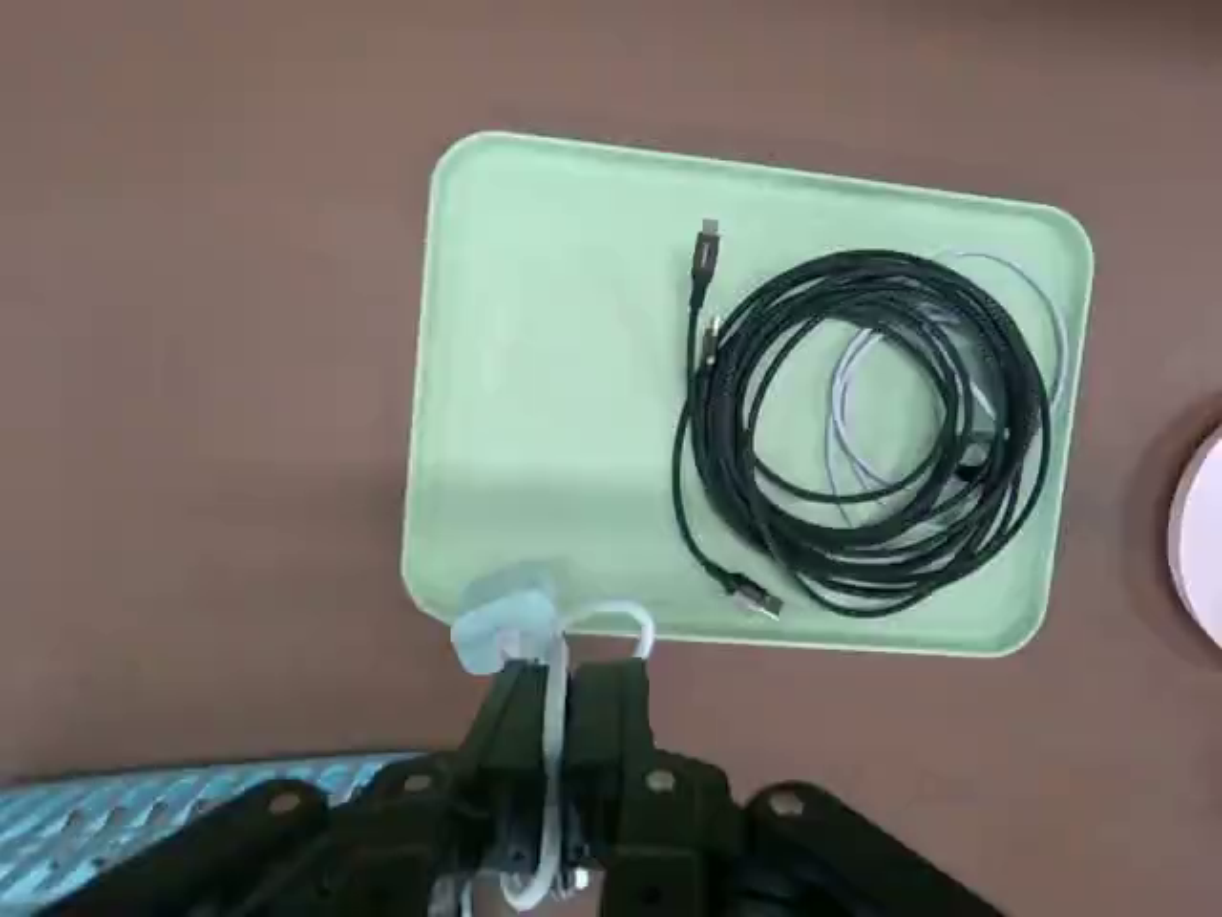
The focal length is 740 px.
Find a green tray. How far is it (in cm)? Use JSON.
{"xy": [554, 310], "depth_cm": 40.5}
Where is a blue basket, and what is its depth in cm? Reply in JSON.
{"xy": [65, 830], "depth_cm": 33.4}
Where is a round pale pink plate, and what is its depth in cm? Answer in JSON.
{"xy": [1194, 530], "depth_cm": 44.2}
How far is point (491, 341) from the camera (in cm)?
40.3
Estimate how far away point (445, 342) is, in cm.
40.0
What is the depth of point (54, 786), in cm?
38.8
